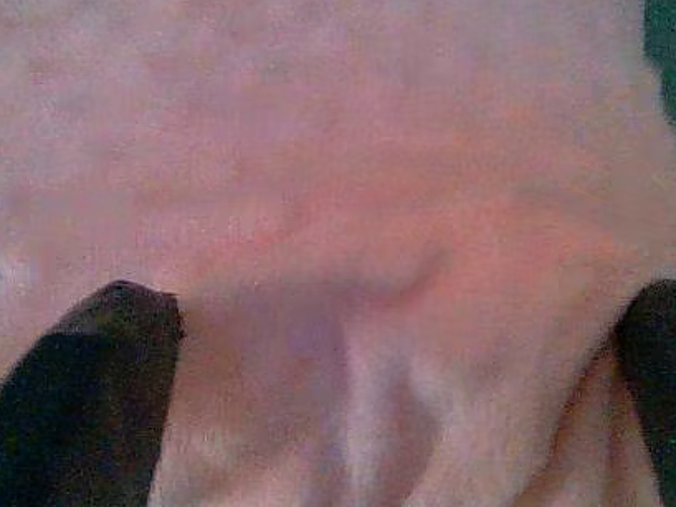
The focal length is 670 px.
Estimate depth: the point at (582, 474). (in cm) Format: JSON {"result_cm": 9.0}
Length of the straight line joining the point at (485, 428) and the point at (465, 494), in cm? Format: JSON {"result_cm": 0.9}
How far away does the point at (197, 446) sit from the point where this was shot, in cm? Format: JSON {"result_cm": 10.0}
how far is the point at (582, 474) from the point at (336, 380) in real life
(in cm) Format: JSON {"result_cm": 3.7}
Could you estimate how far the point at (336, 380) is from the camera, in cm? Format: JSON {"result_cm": 10.1}
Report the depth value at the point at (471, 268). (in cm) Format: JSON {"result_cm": 10.3}
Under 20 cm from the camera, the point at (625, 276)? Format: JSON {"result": true}
